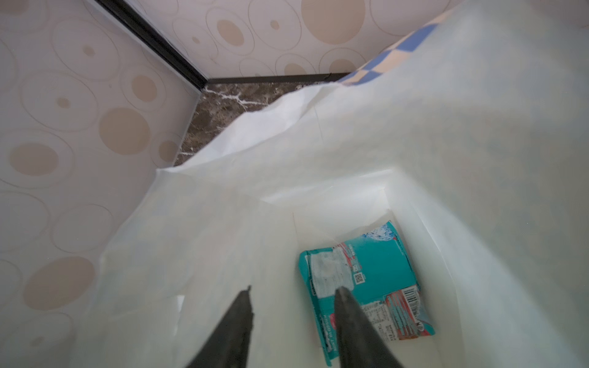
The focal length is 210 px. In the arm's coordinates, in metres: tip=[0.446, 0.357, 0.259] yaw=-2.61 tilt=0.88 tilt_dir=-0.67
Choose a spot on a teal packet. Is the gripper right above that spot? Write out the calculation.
Teal packet: pixel (367, 265)
Spot straight below the gripper: (357, 275)
Error right in the picture ≈ 0.014 m
Error up in the picture ≈ 0.012 m
Picture right, in the arm's axes = (cos(yaw), sin(yaw)) = (cos(-2.61), sin(-2.61)) = (-0.862, -0.507)
Picture up, in the arm's axes = (-sin(yaw), cos(yaw)) = (0.507, -0.862)
Move = error right × picture right + error up × picture up = 0.014 × (-0.862, -0.507) + 0.012 × (0.507, -0.862) = (-0.006, -0.017) m
Goal = tip + move = (0.446, 0.357) + (-0.006, -0.017) = (0.440, 0.340) m
Length of the move = √((-0.006)² + (-0.017)²) = 0.018 m
Lined up (within 0.02 m)? 0.018 < 0.02, so yes
